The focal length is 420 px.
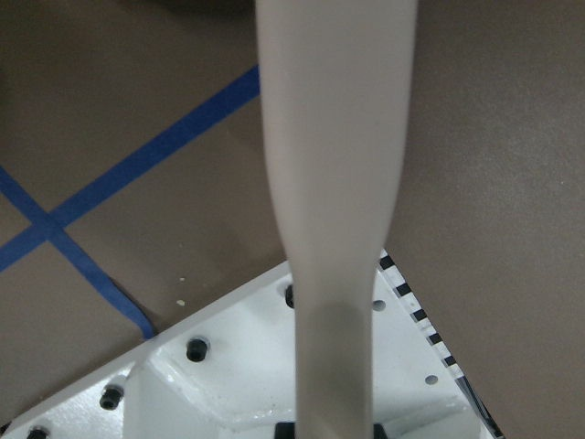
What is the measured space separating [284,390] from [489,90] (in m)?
0.181

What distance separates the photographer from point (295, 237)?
120 mm

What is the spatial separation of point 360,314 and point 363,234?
2.4cm

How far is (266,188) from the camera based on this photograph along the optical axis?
0.197 meters

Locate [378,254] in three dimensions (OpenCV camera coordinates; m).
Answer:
(0.025, 0.011, 0.124)

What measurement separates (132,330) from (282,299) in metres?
0.089

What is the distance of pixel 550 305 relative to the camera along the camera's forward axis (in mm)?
225

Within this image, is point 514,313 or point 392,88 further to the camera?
point 514,313

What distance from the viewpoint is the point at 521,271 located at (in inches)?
8.52

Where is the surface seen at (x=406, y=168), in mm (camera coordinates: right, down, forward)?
(51, -23, 193)

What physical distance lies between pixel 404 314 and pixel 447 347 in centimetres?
4.7

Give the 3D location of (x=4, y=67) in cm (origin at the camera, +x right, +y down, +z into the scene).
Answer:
(-12.0, -6.2, 17.4)

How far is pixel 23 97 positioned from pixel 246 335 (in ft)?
0.485

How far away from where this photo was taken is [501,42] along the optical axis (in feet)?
0.560

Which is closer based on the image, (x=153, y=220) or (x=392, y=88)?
(x=392, y=88)

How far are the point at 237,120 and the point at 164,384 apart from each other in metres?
0.140

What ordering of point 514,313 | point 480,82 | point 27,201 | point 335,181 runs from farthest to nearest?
point 514,313
point 27,201
point 480,82
point 335,181

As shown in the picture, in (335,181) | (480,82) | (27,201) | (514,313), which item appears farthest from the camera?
(514,313)

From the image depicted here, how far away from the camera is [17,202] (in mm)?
200

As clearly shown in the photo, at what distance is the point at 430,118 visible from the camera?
0.184 m

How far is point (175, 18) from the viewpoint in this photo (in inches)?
6.55

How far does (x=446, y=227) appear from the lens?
0.206 meters

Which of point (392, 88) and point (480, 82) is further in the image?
point (480, 82)
